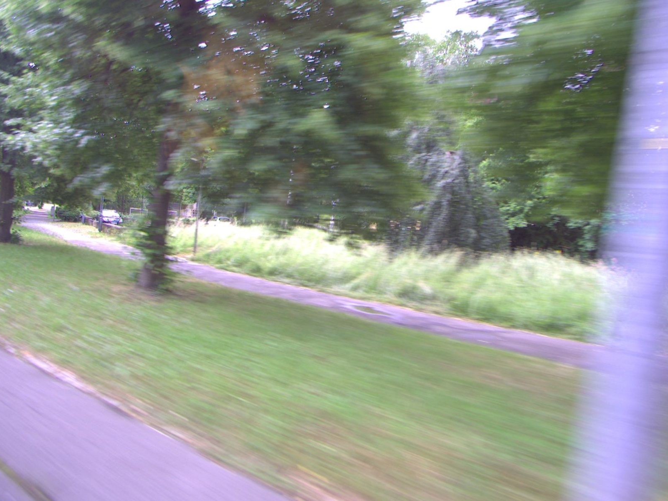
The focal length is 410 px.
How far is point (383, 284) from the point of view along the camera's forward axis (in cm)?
1229

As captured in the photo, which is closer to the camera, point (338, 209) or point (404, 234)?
point (338, 209)

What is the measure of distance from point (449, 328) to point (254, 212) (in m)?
5.41

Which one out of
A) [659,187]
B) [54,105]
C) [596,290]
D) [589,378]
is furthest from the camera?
[596,290]

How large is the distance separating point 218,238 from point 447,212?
36.1ft

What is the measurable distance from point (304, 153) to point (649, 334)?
15.2 feet

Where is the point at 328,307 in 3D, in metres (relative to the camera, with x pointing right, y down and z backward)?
(-0.13, 1.32, -9.80)

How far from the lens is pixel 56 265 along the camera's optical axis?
993cm

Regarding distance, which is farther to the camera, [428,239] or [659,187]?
[428,239]

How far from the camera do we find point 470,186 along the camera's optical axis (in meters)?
17.1

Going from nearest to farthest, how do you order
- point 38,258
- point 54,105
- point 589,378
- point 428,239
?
point 589,378 → point 54,105 → point 38,258 → point 428,239

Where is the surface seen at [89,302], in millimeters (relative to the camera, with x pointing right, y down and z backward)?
(-3718, 761, -6173)

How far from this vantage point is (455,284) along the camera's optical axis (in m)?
12.1

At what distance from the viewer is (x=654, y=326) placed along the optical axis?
75.1 inches

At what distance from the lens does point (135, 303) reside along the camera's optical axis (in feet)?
22.4

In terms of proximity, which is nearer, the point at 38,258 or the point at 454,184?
the point at 38,258

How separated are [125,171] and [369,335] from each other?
717cm

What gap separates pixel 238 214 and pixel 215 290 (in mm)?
3622

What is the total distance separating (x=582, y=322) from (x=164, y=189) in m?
9.65

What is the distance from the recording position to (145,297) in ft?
23.6

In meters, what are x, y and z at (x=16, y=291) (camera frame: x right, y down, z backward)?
(-5.10, 0.63, -6.52)

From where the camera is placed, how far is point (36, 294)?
6.25 m

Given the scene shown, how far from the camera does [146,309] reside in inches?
244
